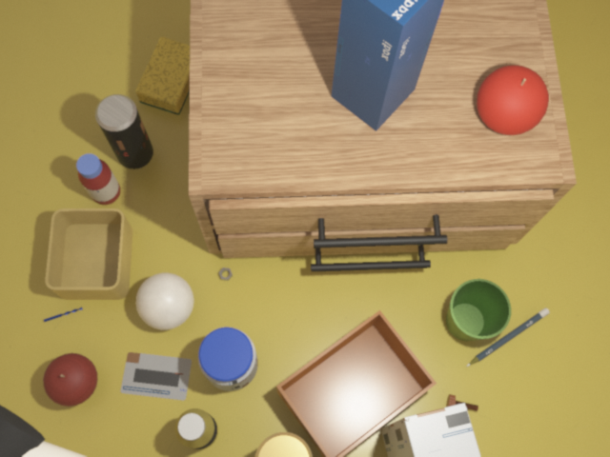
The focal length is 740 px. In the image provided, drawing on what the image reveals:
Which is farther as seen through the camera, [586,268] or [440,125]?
[586,268]

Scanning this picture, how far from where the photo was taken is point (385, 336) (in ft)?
3.222

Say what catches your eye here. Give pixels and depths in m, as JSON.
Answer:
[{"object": "bottle", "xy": [196, 428], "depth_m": 0.867}, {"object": "ball", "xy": [164, 301], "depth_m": 0.937}, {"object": "can", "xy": [124, 130], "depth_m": 0.953}, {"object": "sponge", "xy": [166, 77], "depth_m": 1.081}]

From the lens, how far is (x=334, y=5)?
2.943 feet

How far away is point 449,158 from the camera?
0.837 metres

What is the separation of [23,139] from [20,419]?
577mm

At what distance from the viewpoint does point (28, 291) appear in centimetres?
101.2

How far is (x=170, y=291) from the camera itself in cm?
94.2

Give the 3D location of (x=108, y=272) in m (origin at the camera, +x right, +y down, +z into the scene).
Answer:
(-0.270, 0.061, 1.019)

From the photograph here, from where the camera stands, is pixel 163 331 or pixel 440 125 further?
pixel 163 331

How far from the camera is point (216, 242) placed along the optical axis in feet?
3.258

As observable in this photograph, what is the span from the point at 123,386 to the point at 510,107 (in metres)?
0.595

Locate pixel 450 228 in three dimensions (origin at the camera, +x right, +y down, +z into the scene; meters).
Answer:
(0.184, 0.001, 0.941)

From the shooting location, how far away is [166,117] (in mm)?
1098

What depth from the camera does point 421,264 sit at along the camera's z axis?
3.173 feet

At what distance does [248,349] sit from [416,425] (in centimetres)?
23.2

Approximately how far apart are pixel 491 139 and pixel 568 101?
34.4 cm

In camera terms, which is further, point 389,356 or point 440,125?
point 389,356
